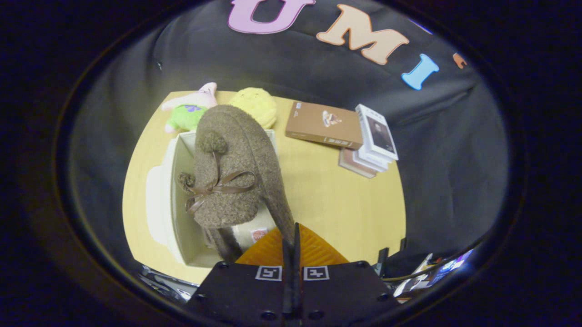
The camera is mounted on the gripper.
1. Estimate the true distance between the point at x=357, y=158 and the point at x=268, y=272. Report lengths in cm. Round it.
~50 cm.
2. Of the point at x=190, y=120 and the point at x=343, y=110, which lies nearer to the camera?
The point at x=190, y=120.
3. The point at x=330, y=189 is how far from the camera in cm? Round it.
~47 cm.
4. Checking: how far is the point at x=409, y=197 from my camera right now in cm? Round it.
~80 cm.
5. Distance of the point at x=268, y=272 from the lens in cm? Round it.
~6 cm.
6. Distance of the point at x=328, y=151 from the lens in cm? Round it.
~53 cm.
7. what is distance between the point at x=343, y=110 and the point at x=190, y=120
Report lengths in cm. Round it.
~54 cm.
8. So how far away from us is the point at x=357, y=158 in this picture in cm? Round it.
~49 cm.
